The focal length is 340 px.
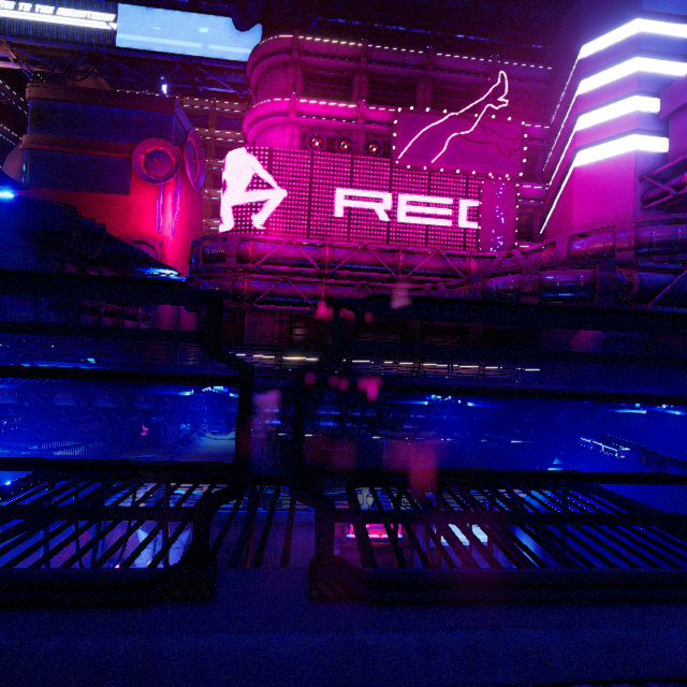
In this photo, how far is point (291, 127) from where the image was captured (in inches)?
1014

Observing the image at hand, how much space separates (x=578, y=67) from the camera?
24.0m

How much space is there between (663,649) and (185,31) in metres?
44.4

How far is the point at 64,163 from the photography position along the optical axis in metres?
31.9

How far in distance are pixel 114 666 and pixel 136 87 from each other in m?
77.8

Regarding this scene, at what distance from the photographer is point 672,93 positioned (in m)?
20.5

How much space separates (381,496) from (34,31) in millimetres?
47504

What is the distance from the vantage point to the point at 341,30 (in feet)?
111

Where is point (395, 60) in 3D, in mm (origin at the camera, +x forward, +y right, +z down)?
(25953, 3934, -21371)

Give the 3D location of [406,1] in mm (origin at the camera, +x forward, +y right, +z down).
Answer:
(31828, 5819, -31679)

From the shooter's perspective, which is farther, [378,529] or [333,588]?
[378,529]

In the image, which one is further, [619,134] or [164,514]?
[619,134]

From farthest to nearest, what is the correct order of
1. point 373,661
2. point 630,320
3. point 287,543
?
point 287,543 > point 630,320 > point 373,661

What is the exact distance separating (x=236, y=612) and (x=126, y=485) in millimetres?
2412

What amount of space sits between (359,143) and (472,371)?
19.5 m

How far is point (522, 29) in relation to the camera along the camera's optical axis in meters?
32.7

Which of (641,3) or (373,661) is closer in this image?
(373,661)

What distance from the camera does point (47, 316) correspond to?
1912 centimetres

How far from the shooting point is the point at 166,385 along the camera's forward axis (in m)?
11.8

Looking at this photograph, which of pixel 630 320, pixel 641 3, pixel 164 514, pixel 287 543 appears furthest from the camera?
pixel 641 3

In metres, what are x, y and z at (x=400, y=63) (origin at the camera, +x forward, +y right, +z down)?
(26.14, 4.37, -21.28)

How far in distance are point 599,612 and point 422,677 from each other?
81 cm

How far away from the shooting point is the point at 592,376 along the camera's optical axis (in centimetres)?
1808
